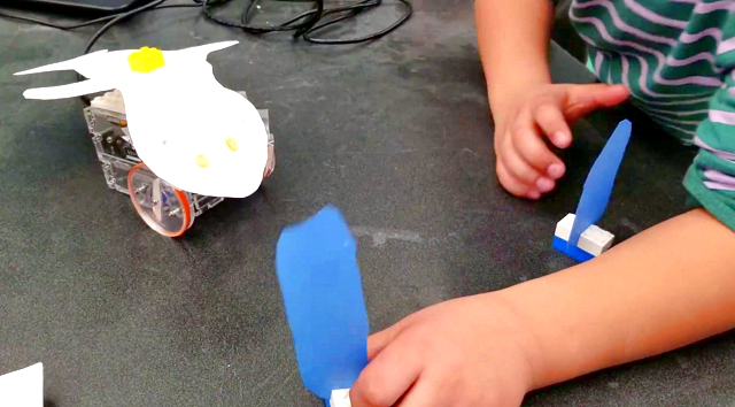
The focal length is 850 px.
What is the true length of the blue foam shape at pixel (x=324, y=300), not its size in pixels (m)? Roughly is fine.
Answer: 0.09 meters.
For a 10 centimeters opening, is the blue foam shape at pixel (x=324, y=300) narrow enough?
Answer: Yep.
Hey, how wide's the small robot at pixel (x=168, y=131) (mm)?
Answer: 122 millimeters.
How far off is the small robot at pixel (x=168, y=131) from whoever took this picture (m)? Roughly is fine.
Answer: 0.54 meters.
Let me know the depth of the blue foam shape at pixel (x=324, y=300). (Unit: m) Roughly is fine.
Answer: 0.42 meters.
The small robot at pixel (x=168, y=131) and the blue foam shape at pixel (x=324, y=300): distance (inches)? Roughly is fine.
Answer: 7 inches.
